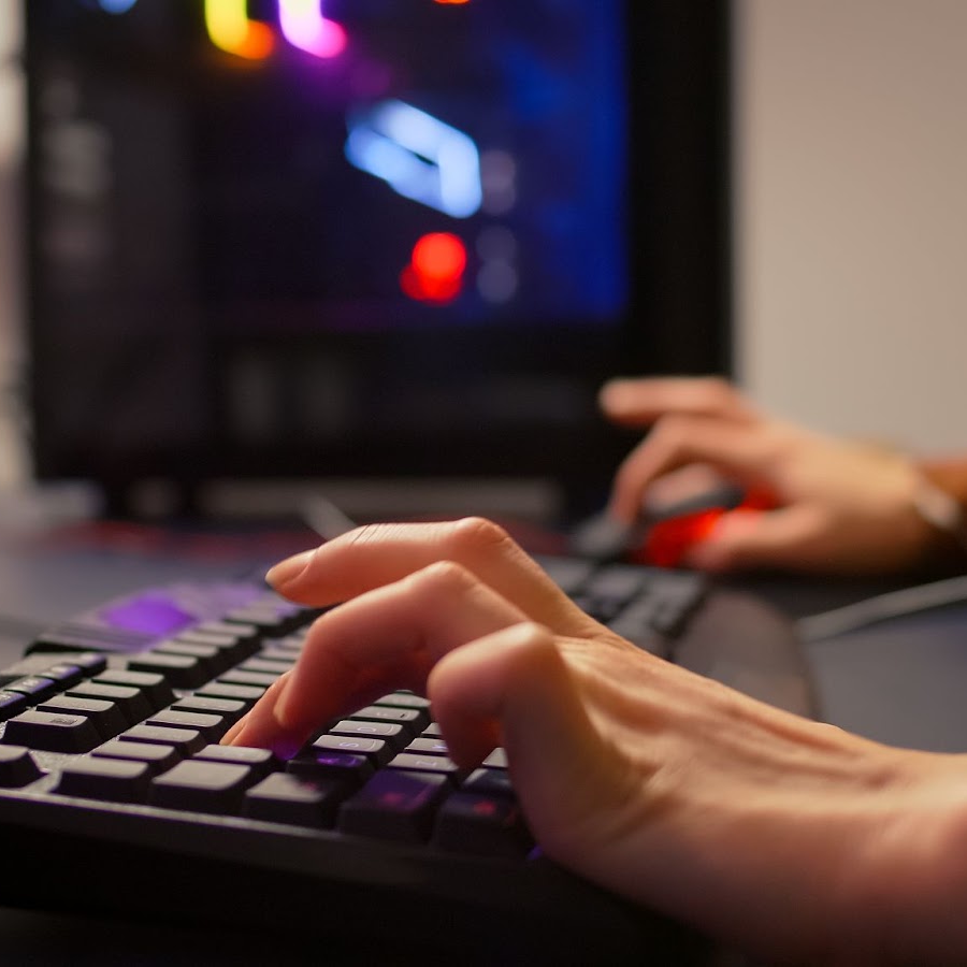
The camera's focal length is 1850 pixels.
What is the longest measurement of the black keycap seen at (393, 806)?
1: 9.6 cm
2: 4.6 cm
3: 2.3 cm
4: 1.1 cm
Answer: 3
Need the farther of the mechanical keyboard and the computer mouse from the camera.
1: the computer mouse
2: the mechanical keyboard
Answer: 1
